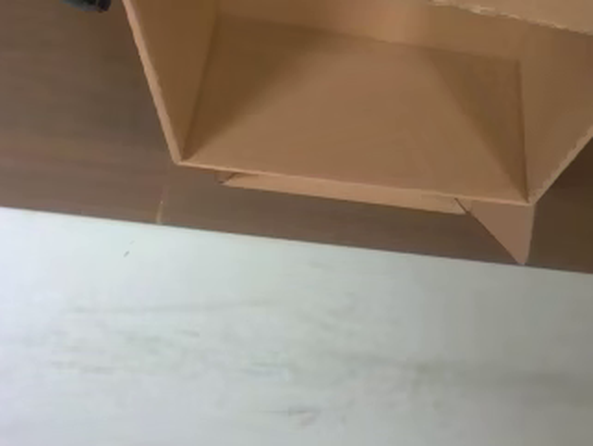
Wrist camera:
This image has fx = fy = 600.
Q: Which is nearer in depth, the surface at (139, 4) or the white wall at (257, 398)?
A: surface at (139, 4)
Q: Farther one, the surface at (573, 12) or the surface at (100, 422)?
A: surface at (100, 422)
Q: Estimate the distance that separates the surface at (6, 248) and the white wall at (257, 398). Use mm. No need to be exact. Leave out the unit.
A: 277
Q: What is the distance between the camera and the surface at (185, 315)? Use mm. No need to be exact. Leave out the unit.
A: 602
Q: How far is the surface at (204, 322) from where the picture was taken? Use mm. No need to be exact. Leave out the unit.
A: 599
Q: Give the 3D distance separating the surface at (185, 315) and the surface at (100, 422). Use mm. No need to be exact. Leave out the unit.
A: 113
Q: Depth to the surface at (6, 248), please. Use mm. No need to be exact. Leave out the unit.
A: 622
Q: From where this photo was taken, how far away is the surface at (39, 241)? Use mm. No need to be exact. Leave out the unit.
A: 626
